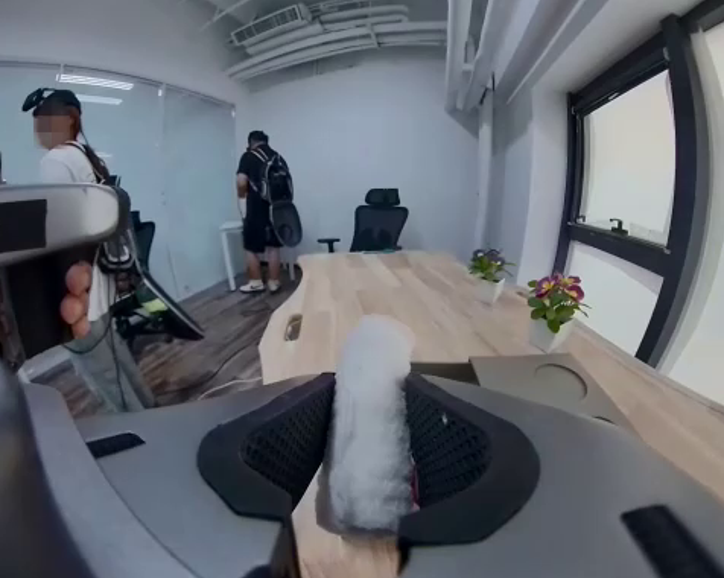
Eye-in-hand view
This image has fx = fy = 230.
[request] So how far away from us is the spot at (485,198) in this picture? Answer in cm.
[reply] 176.3 cm.
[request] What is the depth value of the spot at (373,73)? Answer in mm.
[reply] 1940 mm.
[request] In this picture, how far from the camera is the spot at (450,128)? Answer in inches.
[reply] 78.2 in.
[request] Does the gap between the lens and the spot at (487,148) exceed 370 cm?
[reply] No.
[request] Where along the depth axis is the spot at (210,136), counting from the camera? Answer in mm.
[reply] 2160 mm.
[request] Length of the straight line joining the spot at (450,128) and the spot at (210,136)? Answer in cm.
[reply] 283.6 cm.
